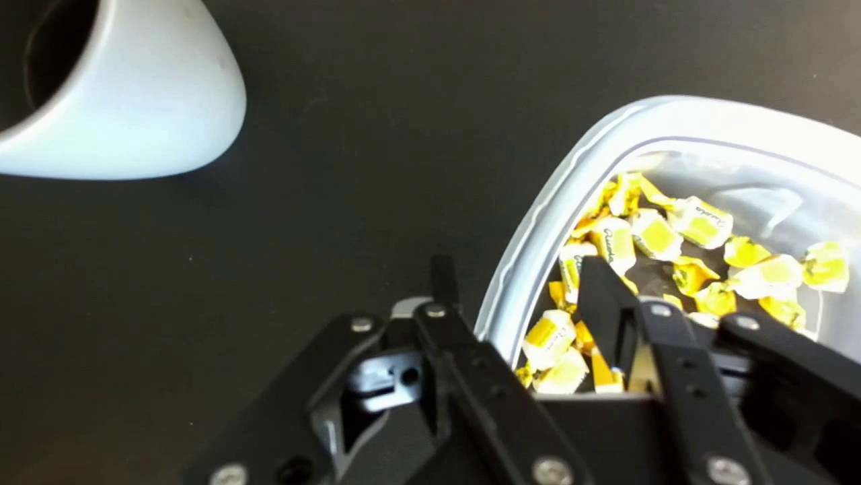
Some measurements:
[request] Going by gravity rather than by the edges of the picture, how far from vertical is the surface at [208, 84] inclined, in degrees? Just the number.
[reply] 9
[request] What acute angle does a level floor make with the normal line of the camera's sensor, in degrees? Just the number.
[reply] 87
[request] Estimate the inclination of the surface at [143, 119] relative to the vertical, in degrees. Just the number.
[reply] 9
